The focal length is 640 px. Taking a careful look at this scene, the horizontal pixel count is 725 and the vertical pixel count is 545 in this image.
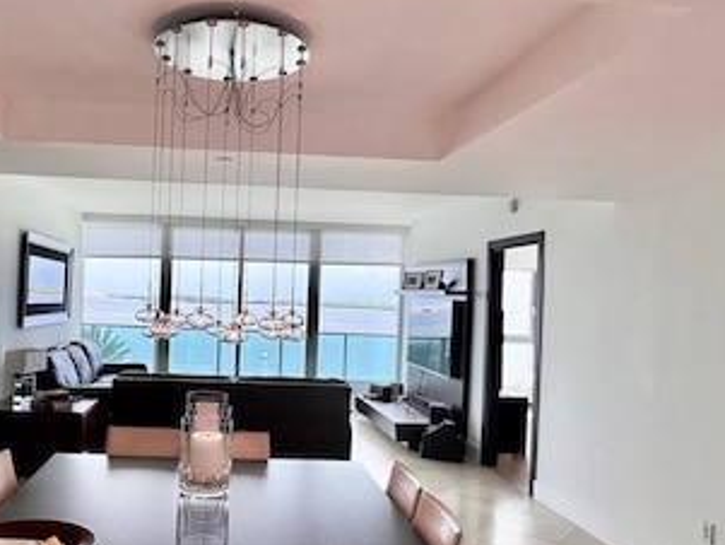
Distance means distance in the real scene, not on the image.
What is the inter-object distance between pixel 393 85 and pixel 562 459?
332 centimetres

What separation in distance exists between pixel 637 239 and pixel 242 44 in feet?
10.1

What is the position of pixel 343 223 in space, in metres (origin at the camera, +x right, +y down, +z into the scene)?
(-0.34, -0.67, 8.92)

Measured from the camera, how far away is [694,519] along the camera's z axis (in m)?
3.81

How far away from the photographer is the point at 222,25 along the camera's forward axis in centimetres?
218

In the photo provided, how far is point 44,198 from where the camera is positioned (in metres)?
6.25

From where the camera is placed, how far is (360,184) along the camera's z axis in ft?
13.1

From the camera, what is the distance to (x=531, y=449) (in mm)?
5505

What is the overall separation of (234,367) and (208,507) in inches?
264

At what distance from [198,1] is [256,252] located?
673cm

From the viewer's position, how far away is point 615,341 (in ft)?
15.1

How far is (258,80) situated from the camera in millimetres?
2786

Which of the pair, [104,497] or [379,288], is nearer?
[104,497]

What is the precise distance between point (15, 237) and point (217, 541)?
4441mm

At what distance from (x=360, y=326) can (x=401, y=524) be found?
6.87 m

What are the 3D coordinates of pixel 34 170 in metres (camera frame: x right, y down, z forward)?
(-1.96, -0.61, 3.53)

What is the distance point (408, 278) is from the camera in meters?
8.11

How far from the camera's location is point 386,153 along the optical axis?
335cm

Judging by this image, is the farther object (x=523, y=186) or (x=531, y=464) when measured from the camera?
(x=531, y=464)

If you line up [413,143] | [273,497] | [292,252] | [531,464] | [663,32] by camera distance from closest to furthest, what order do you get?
[663,32]
[273,497]
[413,143]
[531,464]
[292,252]

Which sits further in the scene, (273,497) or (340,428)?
(340,428)

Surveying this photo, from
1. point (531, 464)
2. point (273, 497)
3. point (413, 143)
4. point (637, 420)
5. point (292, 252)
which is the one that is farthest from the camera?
point (292, 252)

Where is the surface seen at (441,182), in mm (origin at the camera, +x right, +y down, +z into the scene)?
(421, -519, 3874)
